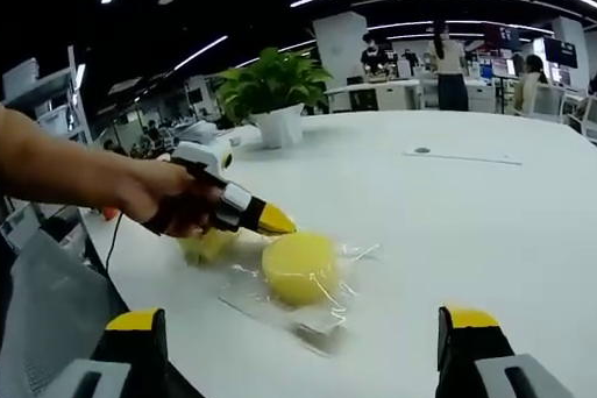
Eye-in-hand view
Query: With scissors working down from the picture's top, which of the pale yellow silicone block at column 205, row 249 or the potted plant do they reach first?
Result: the potted plant
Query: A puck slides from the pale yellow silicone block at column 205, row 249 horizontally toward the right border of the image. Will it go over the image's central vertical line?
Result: yes
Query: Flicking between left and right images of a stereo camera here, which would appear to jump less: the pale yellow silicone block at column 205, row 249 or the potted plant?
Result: the potted plant
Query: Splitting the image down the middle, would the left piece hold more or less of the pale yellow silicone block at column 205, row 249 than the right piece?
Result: more
